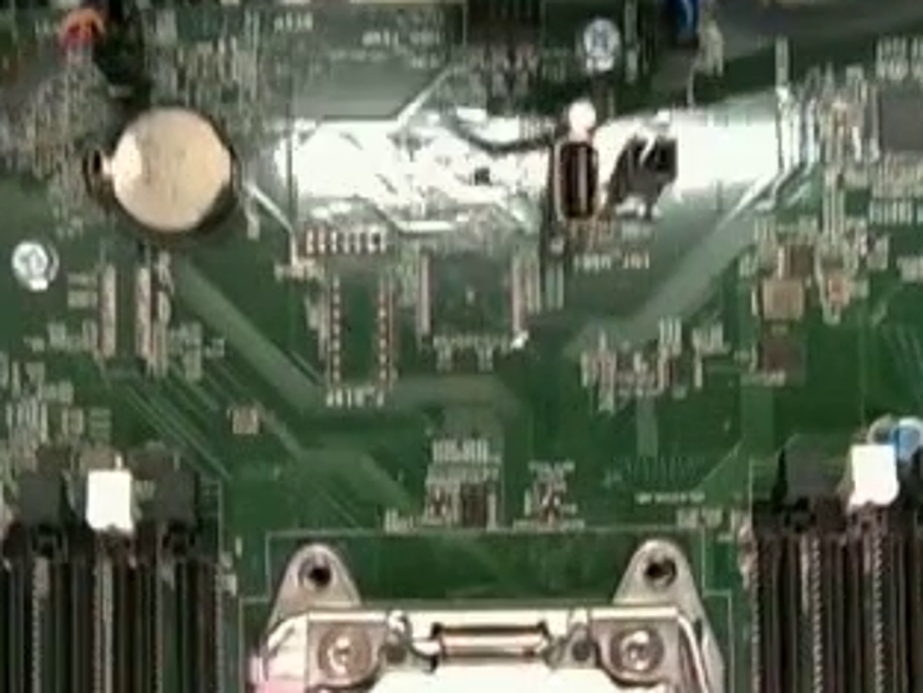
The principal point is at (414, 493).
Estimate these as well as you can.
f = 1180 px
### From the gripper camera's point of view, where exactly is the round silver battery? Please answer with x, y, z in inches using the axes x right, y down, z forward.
[-1.5, -2.1, 7.4]

